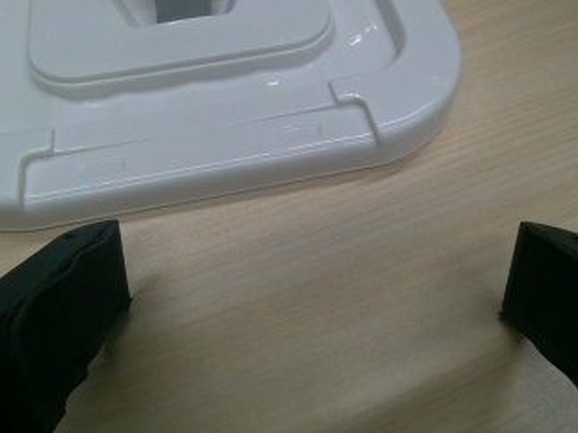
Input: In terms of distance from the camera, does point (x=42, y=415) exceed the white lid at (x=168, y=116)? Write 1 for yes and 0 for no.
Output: 0
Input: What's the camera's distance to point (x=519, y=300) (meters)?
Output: 0.080
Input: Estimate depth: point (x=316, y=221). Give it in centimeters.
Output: 10.8
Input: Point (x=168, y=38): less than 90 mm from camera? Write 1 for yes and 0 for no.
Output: 0
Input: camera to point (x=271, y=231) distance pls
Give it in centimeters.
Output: 10.6
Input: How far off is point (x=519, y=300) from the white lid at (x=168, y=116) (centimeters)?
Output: 9.9
